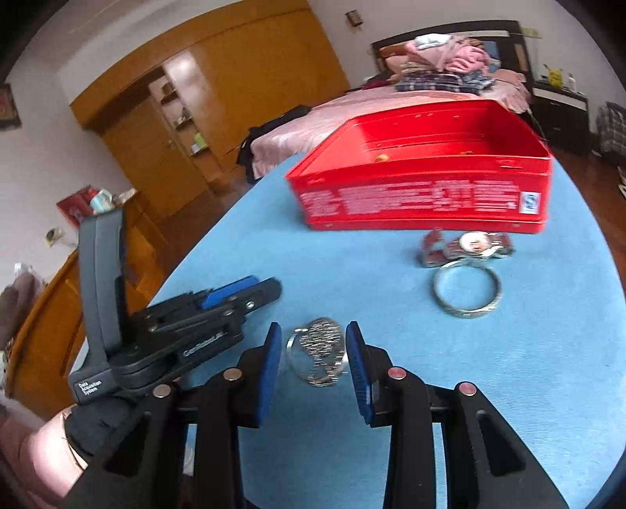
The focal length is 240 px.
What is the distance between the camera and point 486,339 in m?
0.110

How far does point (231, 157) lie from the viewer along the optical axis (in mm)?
2839

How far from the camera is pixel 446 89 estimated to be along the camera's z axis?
2.872 feet

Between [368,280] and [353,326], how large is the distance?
0.077m

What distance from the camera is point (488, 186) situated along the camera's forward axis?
5.29 inches

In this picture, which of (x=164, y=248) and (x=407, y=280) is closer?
(x=407, y=280)

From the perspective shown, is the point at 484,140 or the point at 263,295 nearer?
the point at 263,295

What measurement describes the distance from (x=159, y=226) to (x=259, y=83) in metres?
2.268

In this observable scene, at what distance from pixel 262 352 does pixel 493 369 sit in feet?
0.402

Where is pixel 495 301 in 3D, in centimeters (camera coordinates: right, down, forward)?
(11.5, 2.2, 11.9)

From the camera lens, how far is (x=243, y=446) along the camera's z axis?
0.398ft

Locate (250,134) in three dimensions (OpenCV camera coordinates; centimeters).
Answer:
(-48.8, -104.2, 163.7)

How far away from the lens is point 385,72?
190.4cm

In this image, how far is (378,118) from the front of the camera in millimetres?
325

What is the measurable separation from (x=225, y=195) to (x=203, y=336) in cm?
291.9

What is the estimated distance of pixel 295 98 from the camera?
2773mm

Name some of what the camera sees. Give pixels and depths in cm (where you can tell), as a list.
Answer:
- metal bangle (466, 313)
- ring (319, 345)
- open red tin box (423, 184): 16.3 cm
- blue-covered table (509, 372)
- wooden wardrobe (215, 78): 217.7 cm
- silver watch (470, 245): 14.7 cm
